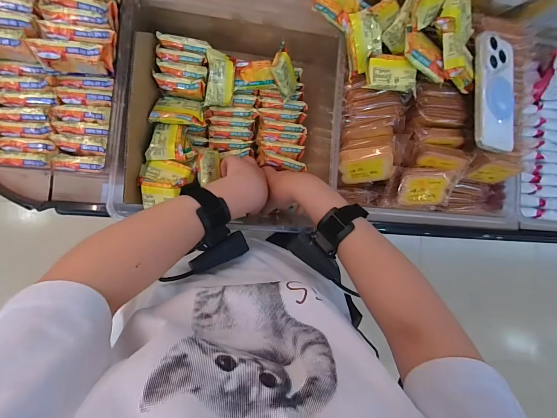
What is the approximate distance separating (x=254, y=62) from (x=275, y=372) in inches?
17.42

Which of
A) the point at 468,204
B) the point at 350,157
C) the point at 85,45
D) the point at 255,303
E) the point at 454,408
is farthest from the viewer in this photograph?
the point at 468,204

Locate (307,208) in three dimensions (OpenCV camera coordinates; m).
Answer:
(0.037, -0.001, 0.386)

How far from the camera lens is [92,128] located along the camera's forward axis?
37.9cm

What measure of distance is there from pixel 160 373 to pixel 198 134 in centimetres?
38.2

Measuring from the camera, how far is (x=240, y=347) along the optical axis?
258mm

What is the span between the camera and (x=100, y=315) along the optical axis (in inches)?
9.15

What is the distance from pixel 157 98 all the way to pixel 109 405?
41.1 cm

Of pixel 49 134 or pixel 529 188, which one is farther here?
pixel 529 188

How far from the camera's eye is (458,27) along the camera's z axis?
37.3cm

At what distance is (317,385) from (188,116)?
0.385 m

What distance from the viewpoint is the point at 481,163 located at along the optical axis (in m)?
0.438

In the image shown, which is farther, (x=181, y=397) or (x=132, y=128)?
(x=132, y=128)

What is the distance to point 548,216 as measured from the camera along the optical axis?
1.812ft

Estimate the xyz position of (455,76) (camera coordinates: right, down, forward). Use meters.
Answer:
(0.225, -0.169, 0.385)

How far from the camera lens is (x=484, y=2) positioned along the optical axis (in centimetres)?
44.0

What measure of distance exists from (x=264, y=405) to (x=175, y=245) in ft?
0.563

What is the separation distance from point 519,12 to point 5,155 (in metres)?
0.759

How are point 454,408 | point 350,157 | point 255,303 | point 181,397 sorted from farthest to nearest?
point 350,157, point 255,303, point 454,408, point 181,397

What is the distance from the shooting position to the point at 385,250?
0.340m

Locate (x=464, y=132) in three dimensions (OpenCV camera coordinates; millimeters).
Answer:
(269, -111, 440)

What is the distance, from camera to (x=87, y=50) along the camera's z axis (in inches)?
13.18
